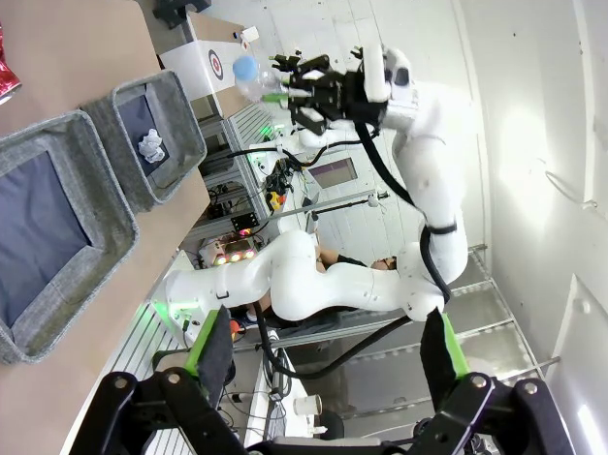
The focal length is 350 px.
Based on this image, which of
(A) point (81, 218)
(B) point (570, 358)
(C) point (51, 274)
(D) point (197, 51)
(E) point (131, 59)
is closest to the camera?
(C) point (51, 274)

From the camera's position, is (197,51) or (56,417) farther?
(197,51)

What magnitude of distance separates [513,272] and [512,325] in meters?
0.547

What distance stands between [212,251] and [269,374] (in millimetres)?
1710

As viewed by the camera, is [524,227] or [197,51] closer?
[197,51]

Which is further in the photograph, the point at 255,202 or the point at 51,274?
the point at 255,202

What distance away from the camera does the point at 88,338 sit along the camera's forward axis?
433 millimetres

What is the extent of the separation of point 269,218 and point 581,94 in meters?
2.015

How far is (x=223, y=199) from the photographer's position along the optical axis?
2182 millimetres

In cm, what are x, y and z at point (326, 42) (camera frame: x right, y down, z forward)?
(19.9, -170.6, 293.0)

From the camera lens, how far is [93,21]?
0.533 meters

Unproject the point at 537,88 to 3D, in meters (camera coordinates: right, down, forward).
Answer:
(1.614, -0.973, 1.930)

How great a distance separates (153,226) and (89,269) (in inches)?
8.87

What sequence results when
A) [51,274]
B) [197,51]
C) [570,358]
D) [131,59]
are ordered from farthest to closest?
[570,358], [197,51], [131,59], [51,274]

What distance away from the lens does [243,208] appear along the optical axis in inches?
83.57

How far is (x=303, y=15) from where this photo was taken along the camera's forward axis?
281.6 cm

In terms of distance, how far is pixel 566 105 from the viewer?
1657mm

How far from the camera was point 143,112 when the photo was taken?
0.689m

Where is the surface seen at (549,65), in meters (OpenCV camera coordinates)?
(1.568, -1.051, 1.698)

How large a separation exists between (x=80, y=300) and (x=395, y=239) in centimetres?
362.8

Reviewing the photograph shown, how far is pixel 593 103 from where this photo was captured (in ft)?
4.617

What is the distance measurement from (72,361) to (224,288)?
479 mm

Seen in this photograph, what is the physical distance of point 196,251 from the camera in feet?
8.445
